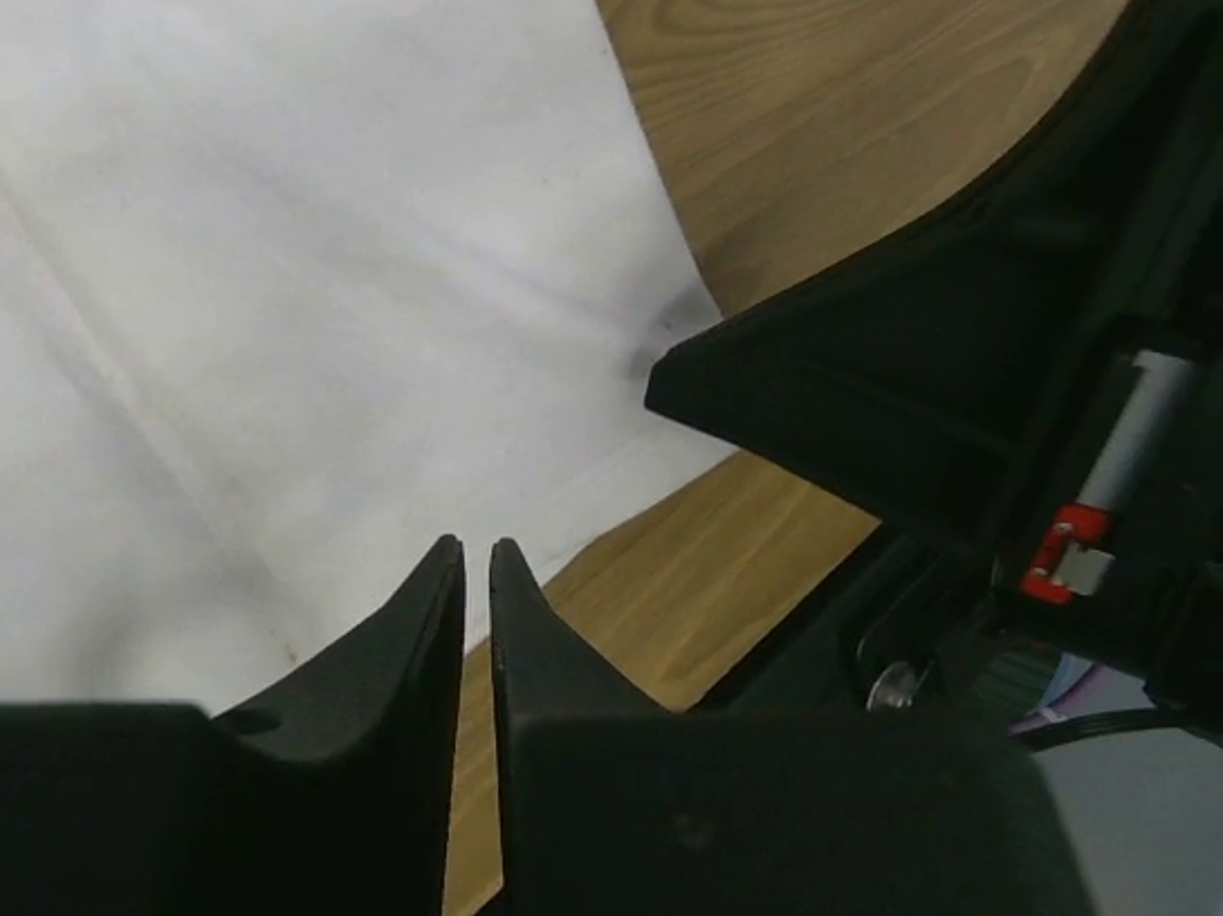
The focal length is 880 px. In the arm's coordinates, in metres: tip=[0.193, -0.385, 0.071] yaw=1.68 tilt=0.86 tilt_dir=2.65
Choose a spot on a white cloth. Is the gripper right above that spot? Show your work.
White cloth: pixel (238, 248)
Spot straight below the gripper: (339, 489)
Offset right in the image ≈ -0.019 m
Offset up in the image ≈ 0.053 m
Image right, in the arm's axes = (cos(yaw), sin(yaw)) = (cos(1.68), sin(1.68)) = (-0.109, 0.994)
Image up, in the arm's axes = (-sin(yaw), cos(yaw)) = (-0.994, -0.109)
Move = offset right × image right + offset up × image up = -0.019 × (-0.109, 0.994) + 0.053 × (-0.994, -0.109) = (-0.051, -0.025) m
New position = tip + move = (0.193, -0.385) + (-0.051, -0.025) = (0.142, -0.410) m
Length of the move = √((-0.051)² + (-0.025)²) = 0.057 m
Lined up (within 0.02 m)? 0.057 ≥ 0.02, so no
